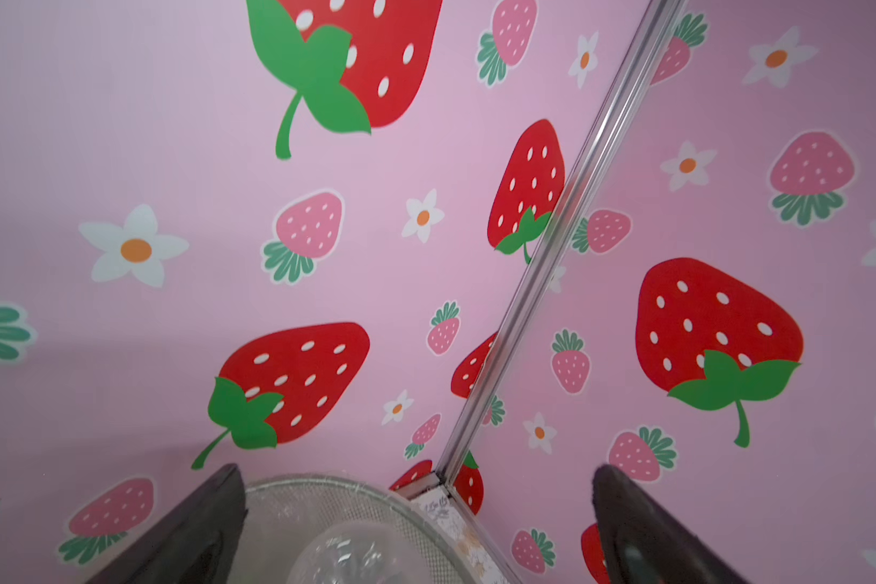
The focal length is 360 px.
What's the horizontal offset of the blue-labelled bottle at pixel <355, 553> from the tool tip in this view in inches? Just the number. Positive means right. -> -2.1
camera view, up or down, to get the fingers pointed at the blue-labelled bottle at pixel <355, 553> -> down
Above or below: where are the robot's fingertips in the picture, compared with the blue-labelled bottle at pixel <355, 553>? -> above
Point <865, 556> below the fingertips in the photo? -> yes
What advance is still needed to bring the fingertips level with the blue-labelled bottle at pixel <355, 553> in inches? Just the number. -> 4.3
